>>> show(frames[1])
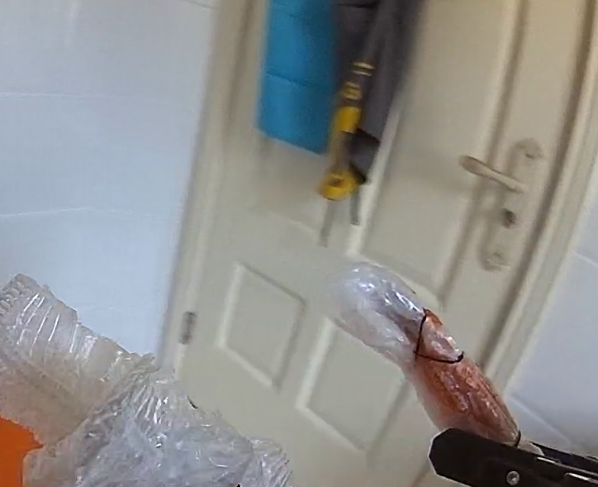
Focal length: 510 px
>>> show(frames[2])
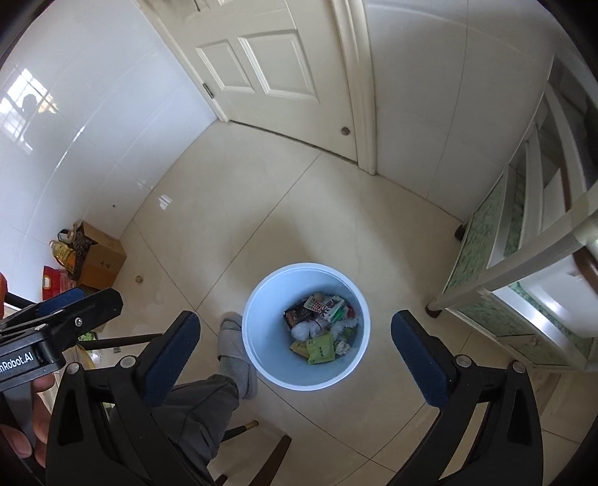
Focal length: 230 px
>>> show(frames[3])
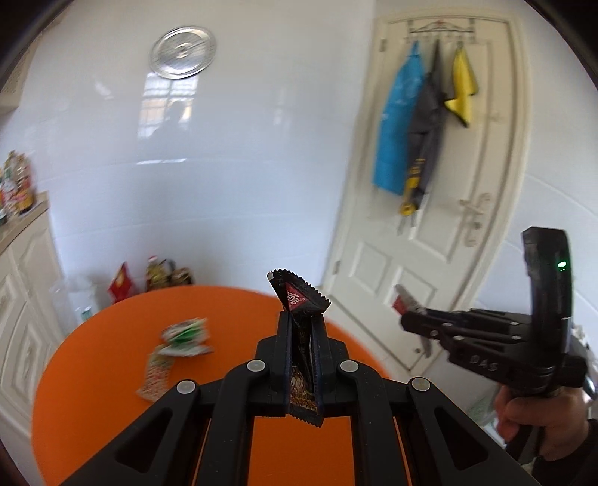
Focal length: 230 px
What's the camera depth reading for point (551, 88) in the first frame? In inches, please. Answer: About 33.2 inches.
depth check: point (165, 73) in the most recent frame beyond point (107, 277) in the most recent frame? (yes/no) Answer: No.
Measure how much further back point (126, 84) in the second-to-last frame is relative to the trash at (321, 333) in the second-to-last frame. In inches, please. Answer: About 3.5 inches.
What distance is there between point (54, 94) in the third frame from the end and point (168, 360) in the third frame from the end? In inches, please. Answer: About 36.2 inches.
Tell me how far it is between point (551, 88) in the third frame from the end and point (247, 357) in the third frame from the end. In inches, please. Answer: About 39.8 inches.
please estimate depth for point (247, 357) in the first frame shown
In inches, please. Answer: About 54.7 inches.
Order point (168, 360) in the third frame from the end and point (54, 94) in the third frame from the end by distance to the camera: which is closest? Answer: Point (54, 94) in the third frame from the end.
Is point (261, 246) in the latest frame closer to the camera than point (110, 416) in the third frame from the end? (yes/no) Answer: No.
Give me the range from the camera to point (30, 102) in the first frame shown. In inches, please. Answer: About 40.9 inches.
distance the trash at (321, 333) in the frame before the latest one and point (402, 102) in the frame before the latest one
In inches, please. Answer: About 23.8 inches.
